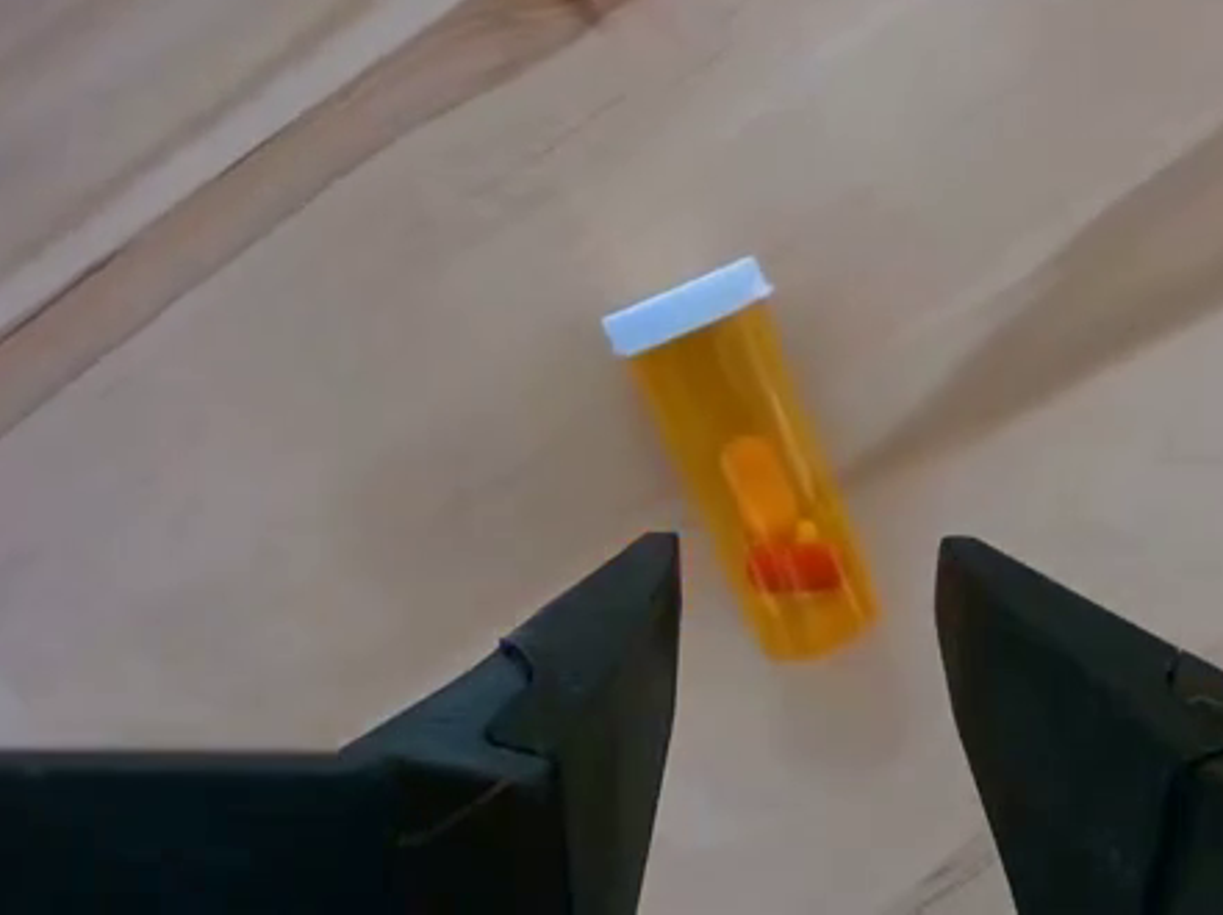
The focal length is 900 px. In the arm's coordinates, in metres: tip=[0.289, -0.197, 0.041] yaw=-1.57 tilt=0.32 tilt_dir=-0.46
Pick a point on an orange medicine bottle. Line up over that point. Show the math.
Orange medicine bottle: at (744, 458)
Going straight down, the gripper lands at: (768, 521)
Offset right in the image ≈ -0.004 m
Offset up in the image ≈ 0.010 m
Image right, in the arm's axes = (cos(yaw), sin(yaw)) = (cos(-1.57), sin(-1.57)) = (0.001, -1.000)
Image up, in the arm's axes = (-sin(yaw), cos(yaw)) = (1.000, 0.001)
Move = offset right × image right + offset up × image up = -0.004 × (0.001, -1.000) + 0.010 × (1.000, 0.001) = (0.010, 0.004) m
Target = tip + move = (0.289, -0.197) + (0.010, 0.004) = (0.299, -0.193) m
Length of the move = √(0.010² + 0.004²) = 0.011 m
Lined up to begin with (within 0.02 m)? 0.011 < 0.02, so yes
